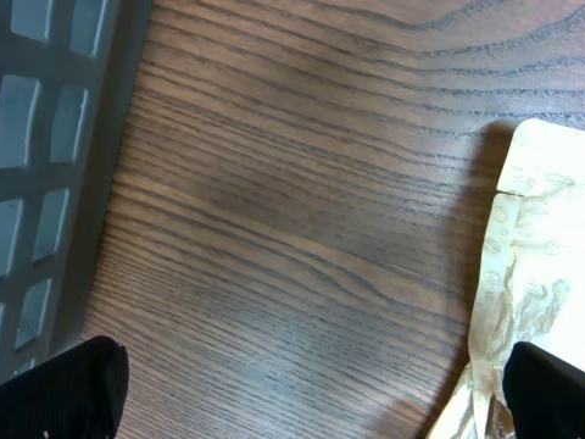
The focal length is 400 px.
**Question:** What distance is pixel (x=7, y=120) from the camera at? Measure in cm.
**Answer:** 10.8 cm

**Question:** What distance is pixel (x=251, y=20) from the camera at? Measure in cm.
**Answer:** 16.8 cm

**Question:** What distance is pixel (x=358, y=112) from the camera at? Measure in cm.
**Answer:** 16.5 cm

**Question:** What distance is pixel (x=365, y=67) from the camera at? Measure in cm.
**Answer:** 16.2 cm

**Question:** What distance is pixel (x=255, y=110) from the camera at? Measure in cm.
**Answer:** 17.4 cm

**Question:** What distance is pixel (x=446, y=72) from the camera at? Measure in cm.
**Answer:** 15.5 cm

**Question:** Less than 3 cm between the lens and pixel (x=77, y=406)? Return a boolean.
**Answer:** false

